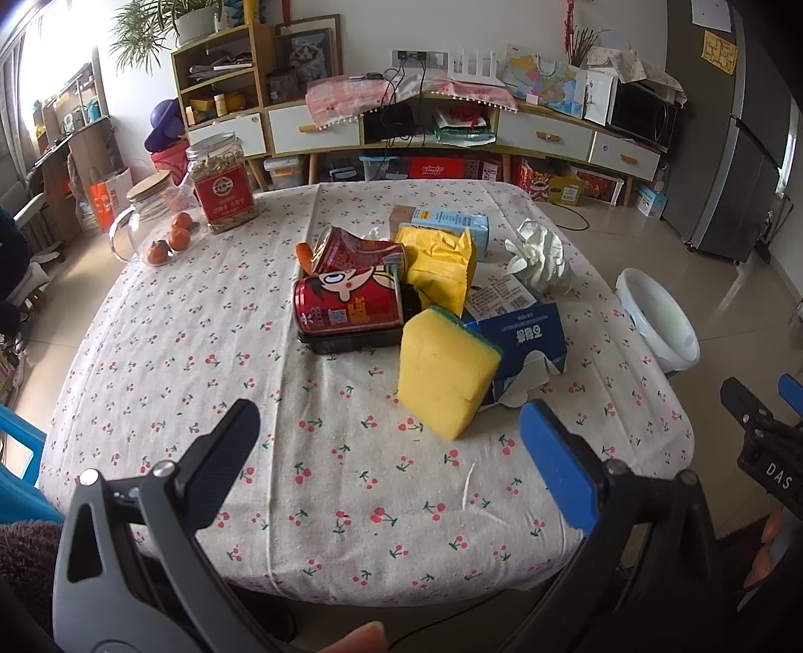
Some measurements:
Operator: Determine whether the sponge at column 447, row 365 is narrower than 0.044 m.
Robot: no
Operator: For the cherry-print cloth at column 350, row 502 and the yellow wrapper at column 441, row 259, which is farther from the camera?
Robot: The yellow wrapper is more distant.
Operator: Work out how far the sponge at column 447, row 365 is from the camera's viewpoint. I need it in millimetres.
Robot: 174 mm.
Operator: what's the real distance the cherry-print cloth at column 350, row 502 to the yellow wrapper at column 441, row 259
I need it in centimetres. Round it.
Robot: ~21 cm
